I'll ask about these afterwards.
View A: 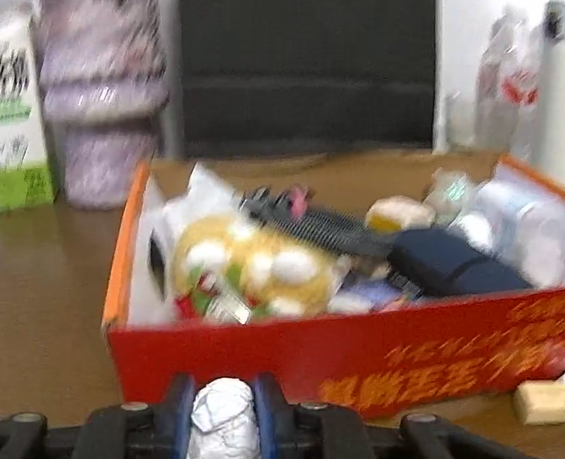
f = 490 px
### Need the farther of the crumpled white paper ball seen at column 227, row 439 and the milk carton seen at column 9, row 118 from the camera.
The milk carton

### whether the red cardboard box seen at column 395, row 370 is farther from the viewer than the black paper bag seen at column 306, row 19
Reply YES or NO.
NO

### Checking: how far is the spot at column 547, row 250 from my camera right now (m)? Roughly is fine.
Around 0.31 metres

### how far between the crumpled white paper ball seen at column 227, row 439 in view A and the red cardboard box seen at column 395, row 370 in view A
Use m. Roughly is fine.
Around 0.11 metres

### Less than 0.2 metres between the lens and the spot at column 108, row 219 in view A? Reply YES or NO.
NO

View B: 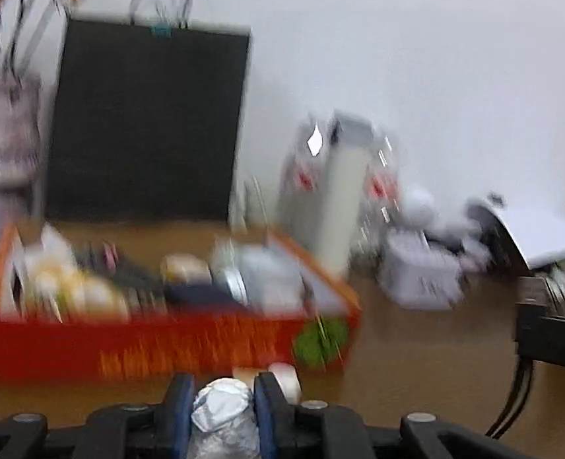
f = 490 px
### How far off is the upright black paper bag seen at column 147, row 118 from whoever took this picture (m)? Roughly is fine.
Around 0.60 metres

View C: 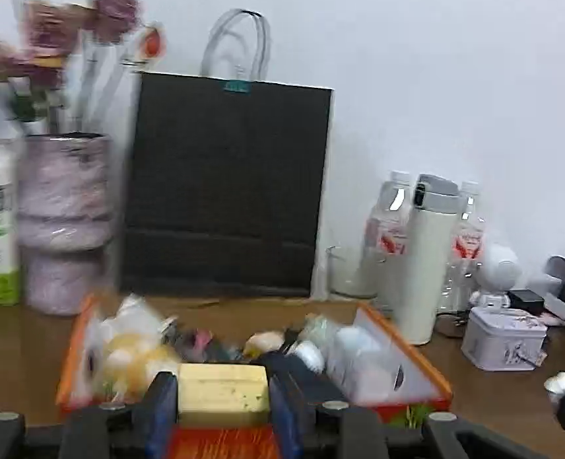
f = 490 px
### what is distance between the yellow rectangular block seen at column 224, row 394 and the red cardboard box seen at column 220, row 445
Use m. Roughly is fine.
Around 0.24 metres

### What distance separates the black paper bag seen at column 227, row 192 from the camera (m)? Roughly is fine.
Around 0.61 metres

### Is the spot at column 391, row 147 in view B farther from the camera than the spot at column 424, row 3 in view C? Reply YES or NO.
YES

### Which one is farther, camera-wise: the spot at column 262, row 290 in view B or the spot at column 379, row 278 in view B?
The spot at column 379, row 278 in view B

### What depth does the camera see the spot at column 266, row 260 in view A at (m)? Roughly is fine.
Around 0.29 metres

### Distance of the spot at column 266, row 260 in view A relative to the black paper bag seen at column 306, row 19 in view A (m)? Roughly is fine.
Around 0.26 metres

